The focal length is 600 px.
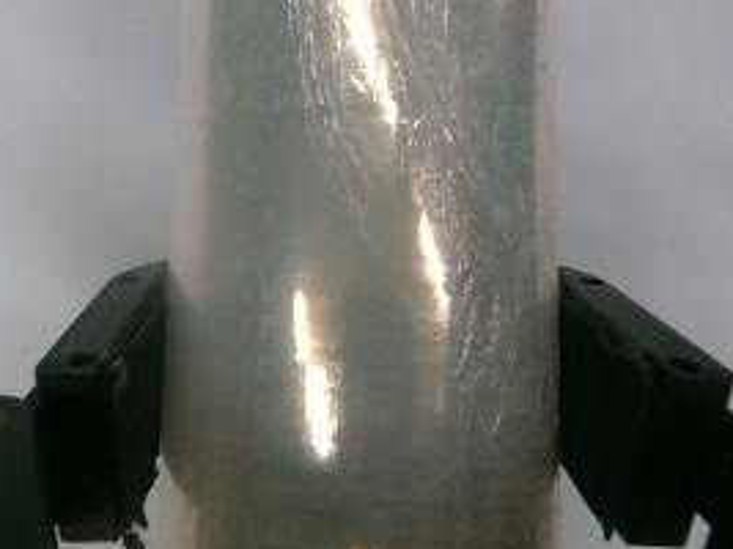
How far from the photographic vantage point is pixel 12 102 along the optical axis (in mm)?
136

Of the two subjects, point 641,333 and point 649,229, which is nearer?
point 641,333

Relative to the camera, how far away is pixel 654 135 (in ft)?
0.575

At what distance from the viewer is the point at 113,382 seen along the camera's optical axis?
6.5cm

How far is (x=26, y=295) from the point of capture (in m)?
0.134

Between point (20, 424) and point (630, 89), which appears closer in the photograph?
point (20, 424)

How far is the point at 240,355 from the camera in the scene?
2.84 inches

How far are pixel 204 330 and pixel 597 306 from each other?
53mm

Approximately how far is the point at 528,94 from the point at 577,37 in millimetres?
110

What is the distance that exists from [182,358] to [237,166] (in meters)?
0.026

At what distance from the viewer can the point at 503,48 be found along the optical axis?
0.250 ft

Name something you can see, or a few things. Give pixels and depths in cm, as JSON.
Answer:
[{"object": "roll", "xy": [363, 223], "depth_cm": 7.1}]

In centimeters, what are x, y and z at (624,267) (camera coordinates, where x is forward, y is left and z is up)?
(17.0, -6.8, 0.2)

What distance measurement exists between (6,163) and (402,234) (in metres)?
0.114

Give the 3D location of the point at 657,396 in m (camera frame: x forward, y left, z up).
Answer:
(0.073, -0.033, -0.014)

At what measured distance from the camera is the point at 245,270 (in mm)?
72

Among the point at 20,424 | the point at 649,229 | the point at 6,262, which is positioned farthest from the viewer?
the point at 649,229

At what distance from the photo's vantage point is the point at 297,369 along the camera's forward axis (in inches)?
2.78
